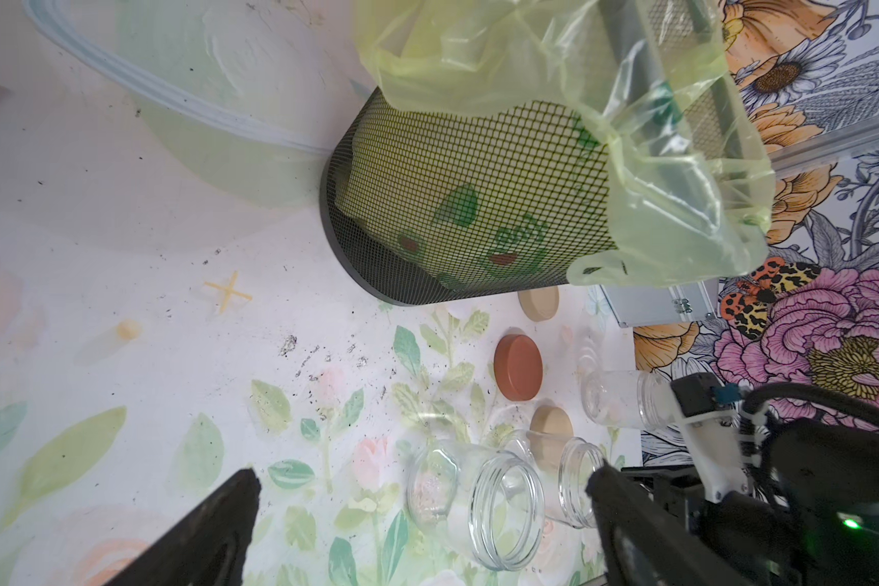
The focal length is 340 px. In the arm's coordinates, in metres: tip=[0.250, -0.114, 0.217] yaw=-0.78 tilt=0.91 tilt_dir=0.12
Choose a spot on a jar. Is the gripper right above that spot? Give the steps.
Jar: at (476, 505)
Spot straight below the gripper: (250, 413)
Error right in the image ≈ 0.153 m
Error up in the image ≈ -0.069 m
Image right, in the arm's axes = (cos(yaw), sin(yaw)) = (cos(-0.78), sin(-0.78)) = (0.711, -0.703)
Image up, in the arm's axes = (-sin(yaw), cos(yaw)) = (0.703, 0.711)
Move = error right × image right + error up × image up = 0.153 × (0.711, -0.703) + (-0.069) × (0.703, 0.711) = (0.060, -0.157) m
Goal = tip + move = (0.250, -0.114) + (0.060, -0.157) = (0.310, -0.271) m
Distance to move = √(0.060² + (-0.157)²) = 0.168 m
Lined up (within 0.02 m)? 0.168 ≥ 0.02, so no
